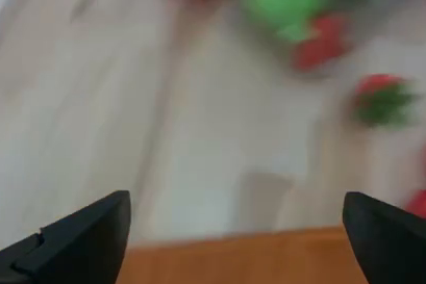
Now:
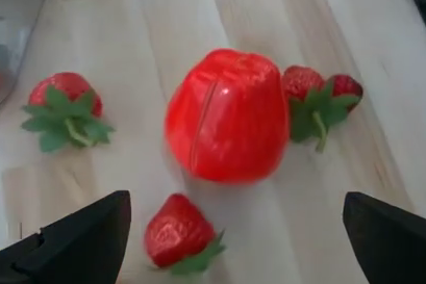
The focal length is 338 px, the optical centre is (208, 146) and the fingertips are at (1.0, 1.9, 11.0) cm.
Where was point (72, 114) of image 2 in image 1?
[391, 100]
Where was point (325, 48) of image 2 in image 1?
out of view
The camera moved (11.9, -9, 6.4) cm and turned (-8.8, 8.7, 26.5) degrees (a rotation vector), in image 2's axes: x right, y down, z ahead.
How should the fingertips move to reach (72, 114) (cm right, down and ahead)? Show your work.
Match in image 1: (391, 100)
Lens distortion: small
Corrected for the turn = (391, 100) rotated by (8.8, -8.7, -26.5) degrees = (288, -14)
Parallax in x = 288 - 72 = 216 px
Pixels from centre = 288 - 208 = 80 px
Depth = (focal length · move right - pixels from centre · move ahead) / parallax = (338 · 11.9 - 80 · 6.4) / 216 = (4022.2 - 512) / 216 = 3510.2 / 216 = 16.3 cm
Right of the camera = (x - centre x) · depth / focal length = (72 - 208) · 16.3 / 338 = -6.6 cm
Down from the camera = (y - centre y) · depth / focal length = (114 - 146) · 16.3 / 338 = -1.5 cm
Offset = (right, down, depth) - fingertips = (-6.6, -1.5, 16.3) - (1.0, 1.9, 11.0) = (-7.6, -3.4, 5.3) cm
Between the fingers? no
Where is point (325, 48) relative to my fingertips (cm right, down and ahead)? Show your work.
Match in image 1: out of view, so can't triangulate
Estimated depth ≈ 21.3 cm
Right of the camera = (x - centre x) · depth / focal length = (325 - 208) · 21.3 / 338 = 7.4 cm
Down from the camera = (y - centre y) · depth / focal length = (48 - 146) · 21.3 / 338 = -6.2 cm
Offset = (right, down, depth) - fingertips = (7.4, -6.2, 21.3) - (1.0, 1.9, 11.0) = (6.4, -8.1, 10.3) cm
Between the fingers? no
